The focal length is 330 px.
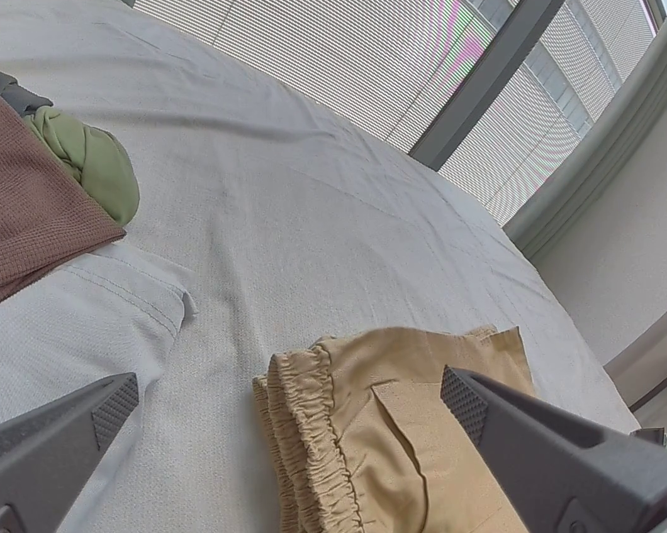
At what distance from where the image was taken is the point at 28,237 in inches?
5.03

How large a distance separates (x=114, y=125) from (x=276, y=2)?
0.920 metres

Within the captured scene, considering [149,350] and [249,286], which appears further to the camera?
[249,286]

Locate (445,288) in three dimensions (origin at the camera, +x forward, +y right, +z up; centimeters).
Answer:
(53.3, 18.4, -3.8)

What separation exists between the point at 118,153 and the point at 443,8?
4.419 ft

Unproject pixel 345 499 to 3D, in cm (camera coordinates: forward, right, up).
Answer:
(15.4, 1.0, -12.1)

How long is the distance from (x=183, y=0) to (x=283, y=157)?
0.820 metres

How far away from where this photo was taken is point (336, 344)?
0.204 m

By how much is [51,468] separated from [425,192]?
992 millimetres

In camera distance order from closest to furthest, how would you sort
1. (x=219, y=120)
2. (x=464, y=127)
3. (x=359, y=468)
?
(x=359, y=468), (x=219, y=120), (x=464, y=127)

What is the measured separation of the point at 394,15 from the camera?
98.9 cm

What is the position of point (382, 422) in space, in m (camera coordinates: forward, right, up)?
(0.207, 0.034, -0.101)

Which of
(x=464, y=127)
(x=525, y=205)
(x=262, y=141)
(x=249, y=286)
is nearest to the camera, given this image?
(x=249, y=286)

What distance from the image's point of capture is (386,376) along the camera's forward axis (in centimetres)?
24.8

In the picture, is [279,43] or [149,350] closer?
[149,350]

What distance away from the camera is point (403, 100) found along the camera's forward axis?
125.4 cm

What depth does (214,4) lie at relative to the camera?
0.800 metres

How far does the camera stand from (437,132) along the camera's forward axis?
137.6 cm

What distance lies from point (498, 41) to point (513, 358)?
136.0cm

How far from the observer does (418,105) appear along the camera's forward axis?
4.232 feet

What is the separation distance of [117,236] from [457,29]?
1453 millimetres

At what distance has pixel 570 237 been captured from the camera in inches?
70.25
